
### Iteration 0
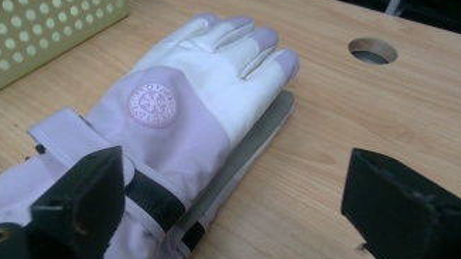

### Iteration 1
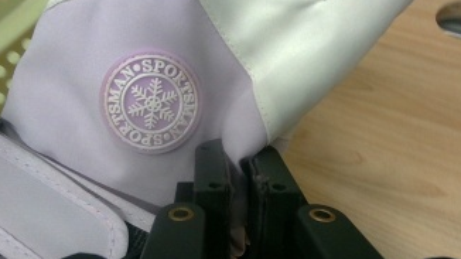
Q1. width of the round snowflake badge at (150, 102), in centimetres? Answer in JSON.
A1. {"value_cm": 2.9}

